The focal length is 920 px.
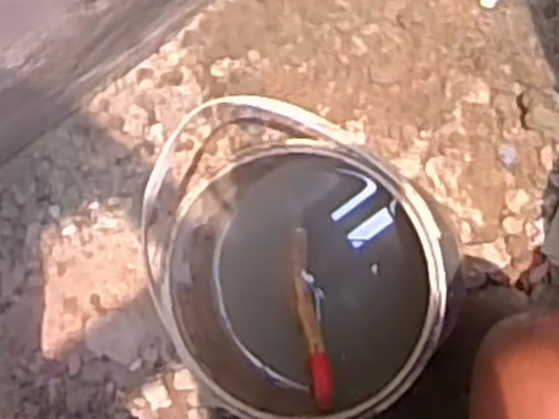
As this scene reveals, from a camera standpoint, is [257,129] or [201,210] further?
[257,129]

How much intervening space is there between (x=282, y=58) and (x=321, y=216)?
15.1cm

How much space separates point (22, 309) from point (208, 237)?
0.803 ft

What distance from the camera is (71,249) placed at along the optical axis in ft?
2.651

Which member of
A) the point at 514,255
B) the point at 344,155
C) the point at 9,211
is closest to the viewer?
the point at 344,155

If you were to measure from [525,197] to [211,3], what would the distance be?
0.306 m

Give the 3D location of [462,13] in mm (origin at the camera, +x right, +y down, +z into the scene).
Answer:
(152, -163, 762)

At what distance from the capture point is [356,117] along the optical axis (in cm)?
76.8

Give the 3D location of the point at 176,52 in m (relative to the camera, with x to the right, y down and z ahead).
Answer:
(-0.089, -0.135, 0.801)

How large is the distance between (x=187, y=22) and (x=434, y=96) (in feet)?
0.719

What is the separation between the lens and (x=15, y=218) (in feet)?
2.681

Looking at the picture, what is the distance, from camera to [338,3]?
77.1 cm

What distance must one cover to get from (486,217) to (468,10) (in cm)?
17.3

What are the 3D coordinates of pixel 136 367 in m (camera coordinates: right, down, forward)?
(-0.121, 0.133, 0.778)

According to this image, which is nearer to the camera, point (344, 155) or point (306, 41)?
point (344, 155)

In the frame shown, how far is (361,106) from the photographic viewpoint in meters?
0.768

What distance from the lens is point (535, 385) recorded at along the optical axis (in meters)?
0.409

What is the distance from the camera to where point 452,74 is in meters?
0.755

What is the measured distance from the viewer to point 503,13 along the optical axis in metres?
0.757

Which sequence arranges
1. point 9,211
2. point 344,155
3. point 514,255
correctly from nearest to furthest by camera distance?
point 344,155, point 514,255, point 9,211

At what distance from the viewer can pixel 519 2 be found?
2.478ft

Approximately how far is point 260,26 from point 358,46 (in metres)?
0.085

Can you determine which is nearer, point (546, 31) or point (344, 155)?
point (344, 155)
